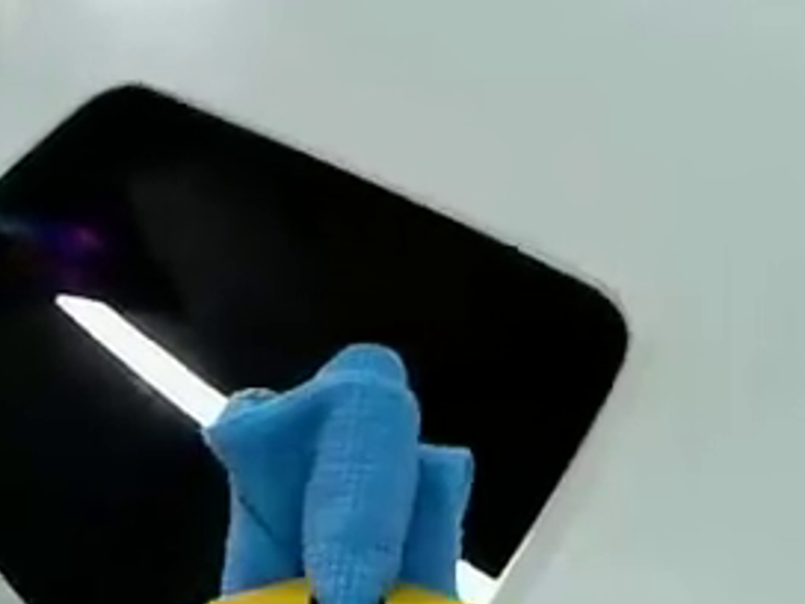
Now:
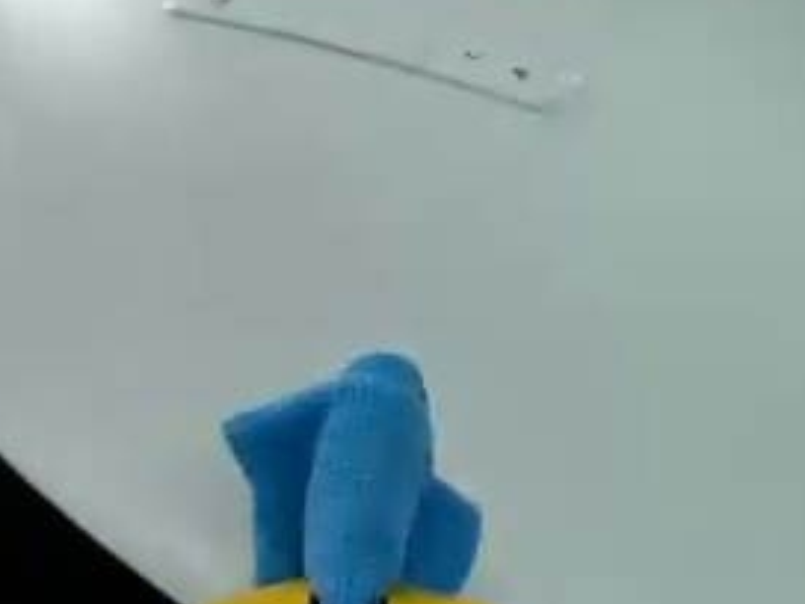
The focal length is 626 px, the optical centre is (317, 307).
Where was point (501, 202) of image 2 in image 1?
[714, 5]
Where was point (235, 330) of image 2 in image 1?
[522, 59]
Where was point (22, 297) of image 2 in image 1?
[280, 38]
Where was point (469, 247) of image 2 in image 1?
[700, 28]
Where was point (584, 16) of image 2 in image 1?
out of view
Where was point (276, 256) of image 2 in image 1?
[540, 15]
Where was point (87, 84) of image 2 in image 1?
out of view
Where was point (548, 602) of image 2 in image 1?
out of view
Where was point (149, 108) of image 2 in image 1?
out of view
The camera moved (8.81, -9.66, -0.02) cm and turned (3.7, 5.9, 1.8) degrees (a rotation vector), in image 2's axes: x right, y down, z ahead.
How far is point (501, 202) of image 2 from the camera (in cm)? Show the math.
Same point in image 1: (714, 5)
Lens distortion: too large to triangulate
Depth by eye ≈ 27.8 cm
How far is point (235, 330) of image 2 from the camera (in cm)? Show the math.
Same point in image 1: (522, 59)
Lens distortion: too large to triangulate
Depth by eye ≈ 24.5 cm
